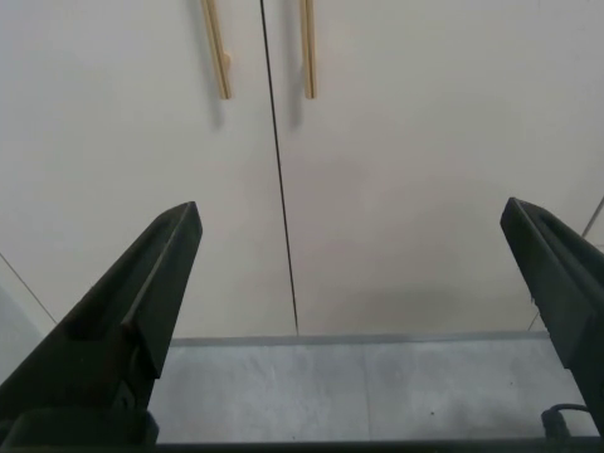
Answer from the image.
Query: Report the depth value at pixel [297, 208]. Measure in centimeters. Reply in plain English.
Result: I'd say 50.1 centimetres.
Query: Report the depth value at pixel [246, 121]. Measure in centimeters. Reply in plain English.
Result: I'd say 42.3 centimetres.
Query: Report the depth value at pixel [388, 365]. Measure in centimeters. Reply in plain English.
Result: I'd say 77.0 centimetres.
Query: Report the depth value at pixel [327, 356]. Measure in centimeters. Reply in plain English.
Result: I'd say 79.1 centimetres.
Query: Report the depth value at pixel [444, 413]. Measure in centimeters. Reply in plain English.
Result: I'd say 70.2 centimetres.
